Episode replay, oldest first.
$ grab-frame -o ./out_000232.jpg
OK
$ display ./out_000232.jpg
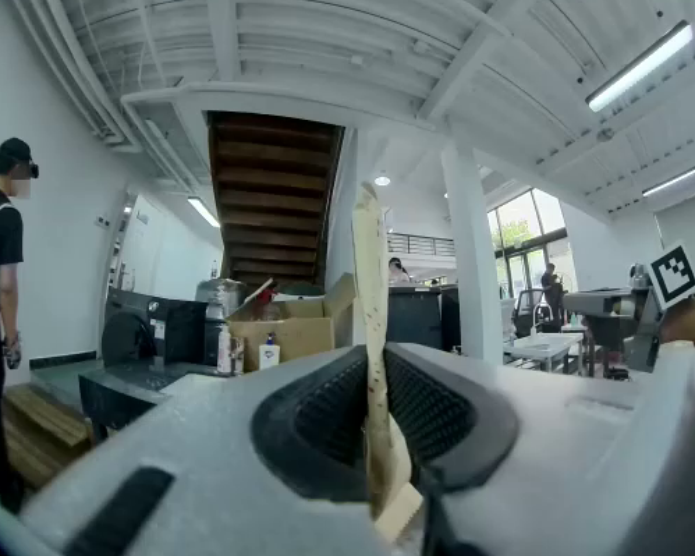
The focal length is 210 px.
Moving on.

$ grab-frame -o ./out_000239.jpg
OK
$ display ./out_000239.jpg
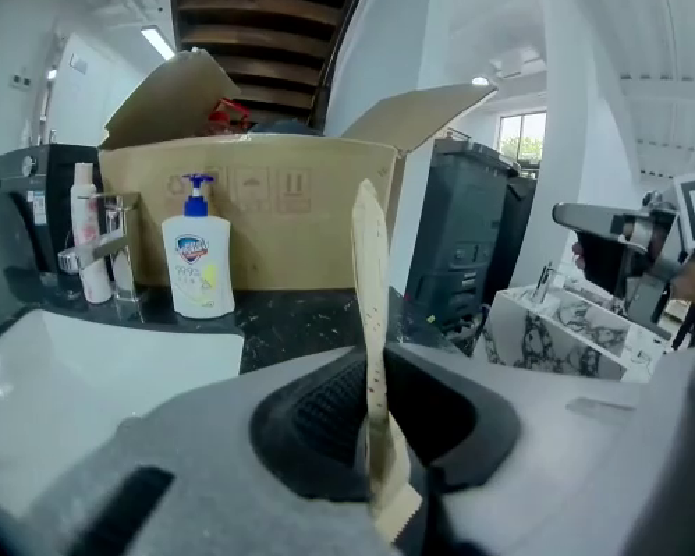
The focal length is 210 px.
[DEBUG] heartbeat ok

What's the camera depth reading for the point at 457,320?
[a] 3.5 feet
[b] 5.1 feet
a

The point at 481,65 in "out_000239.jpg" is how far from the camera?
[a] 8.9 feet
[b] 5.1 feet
a

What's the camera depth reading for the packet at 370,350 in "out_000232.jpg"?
0.4 feet

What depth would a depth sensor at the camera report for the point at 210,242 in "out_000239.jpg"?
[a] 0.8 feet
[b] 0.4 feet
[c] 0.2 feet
a

